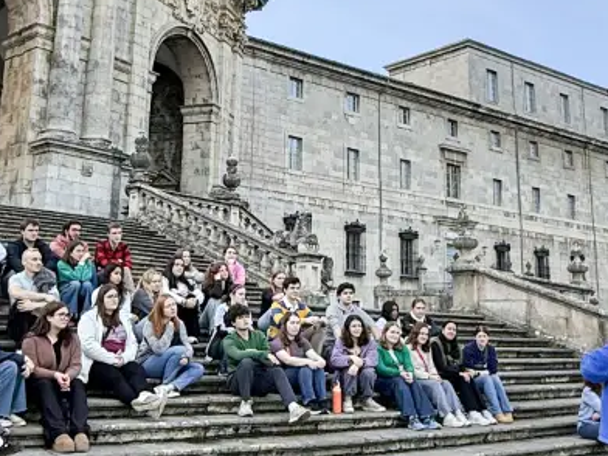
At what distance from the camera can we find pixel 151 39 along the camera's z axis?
20.0 m

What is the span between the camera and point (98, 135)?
17648 mm

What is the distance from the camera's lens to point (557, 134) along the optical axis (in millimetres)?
39772

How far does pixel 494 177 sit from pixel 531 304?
22126mm

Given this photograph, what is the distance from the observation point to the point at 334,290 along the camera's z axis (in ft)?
59.2

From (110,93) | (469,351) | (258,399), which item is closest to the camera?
(258,399)

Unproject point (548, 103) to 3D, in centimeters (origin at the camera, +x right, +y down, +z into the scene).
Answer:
(1373, -717, 4253)

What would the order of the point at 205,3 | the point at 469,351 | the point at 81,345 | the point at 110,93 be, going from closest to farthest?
the point at 81,345 → the point at 469,351 → the point at 110,93 → the point at 205,3

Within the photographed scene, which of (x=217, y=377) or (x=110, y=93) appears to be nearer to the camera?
(x=217, y=377)

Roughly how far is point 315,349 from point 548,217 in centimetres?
3281

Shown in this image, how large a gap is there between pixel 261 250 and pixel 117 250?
19.9ft

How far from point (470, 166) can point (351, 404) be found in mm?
27967

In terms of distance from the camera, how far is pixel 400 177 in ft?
106

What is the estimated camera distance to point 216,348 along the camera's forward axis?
29.8ft

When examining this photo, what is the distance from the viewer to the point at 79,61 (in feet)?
57.7

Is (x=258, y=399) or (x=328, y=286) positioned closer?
(x=258, y=399)

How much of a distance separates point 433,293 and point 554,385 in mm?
13565

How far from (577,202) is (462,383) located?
112 ft

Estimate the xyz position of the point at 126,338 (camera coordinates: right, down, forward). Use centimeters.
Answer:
(-175, 107, 725)

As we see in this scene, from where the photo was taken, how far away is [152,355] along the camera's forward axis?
7.64 metres

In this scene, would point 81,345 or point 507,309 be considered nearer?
point 81,345

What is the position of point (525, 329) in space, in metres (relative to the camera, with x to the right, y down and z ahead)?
(4.27, 1.93, 15.04)

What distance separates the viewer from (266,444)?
6.91 m
